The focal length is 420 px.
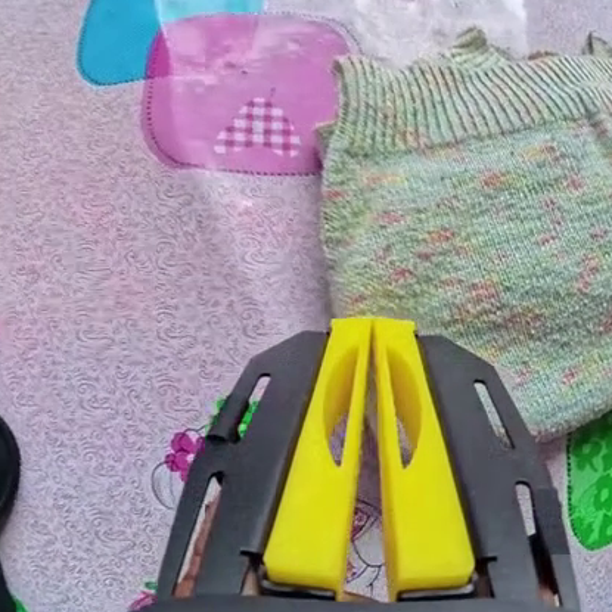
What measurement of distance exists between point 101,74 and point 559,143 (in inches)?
12.90

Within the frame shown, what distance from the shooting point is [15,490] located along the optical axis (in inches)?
8.97

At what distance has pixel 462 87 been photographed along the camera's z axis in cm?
24.7

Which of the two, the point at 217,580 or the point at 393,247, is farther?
the point at 393,247

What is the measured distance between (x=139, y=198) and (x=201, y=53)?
0.388 feet

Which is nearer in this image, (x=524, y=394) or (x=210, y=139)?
(x=524, y=394)

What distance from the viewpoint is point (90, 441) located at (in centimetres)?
24.0

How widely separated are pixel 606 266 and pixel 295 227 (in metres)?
0.20

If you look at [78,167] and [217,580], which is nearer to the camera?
[217,580]

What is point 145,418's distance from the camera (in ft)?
0.80

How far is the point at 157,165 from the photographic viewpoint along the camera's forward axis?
0.849ft

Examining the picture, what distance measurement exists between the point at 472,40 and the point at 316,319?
24.4cm

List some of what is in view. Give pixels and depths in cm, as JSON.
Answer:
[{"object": "sweater", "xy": [539, 245], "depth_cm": 21.6}, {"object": "bed", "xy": [81, 230], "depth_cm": 25.7}]

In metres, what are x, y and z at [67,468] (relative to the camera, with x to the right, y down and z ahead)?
(-0.159, 0.102, 0.236)

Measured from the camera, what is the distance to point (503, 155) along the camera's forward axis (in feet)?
0.75

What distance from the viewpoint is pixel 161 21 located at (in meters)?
0.28

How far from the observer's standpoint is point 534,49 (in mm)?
291

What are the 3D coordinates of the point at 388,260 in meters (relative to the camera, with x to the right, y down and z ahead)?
(0.044, -0.025, 0.222)
